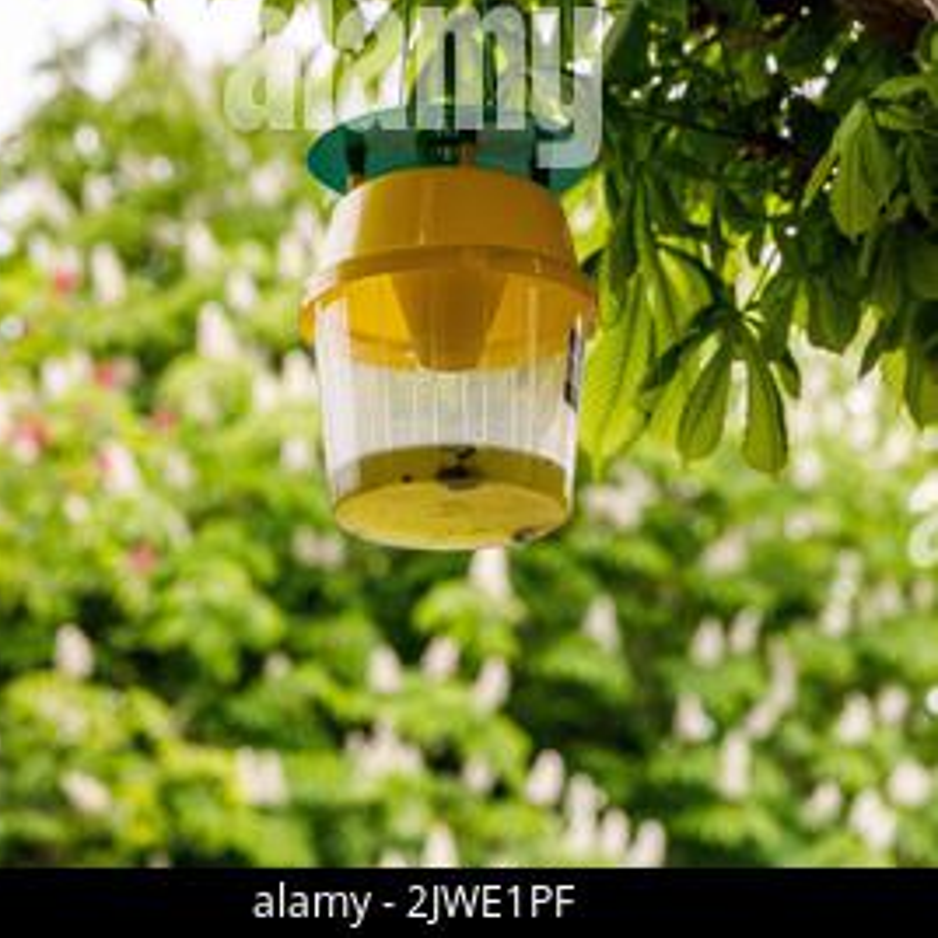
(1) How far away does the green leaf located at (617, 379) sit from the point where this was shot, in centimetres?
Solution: 236 cm
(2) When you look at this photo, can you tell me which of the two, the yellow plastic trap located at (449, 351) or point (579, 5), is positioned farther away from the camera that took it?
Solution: Point (579, 5)
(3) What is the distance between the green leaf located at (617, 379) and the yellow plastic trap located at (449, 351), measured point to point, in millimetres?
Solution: 320 mm
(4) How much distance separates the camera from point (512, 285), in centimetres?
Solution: 205 cm
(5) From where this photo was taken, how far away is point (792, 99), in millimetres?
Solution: 2322 mm
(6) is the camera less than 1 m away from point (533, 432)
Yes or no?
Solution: No
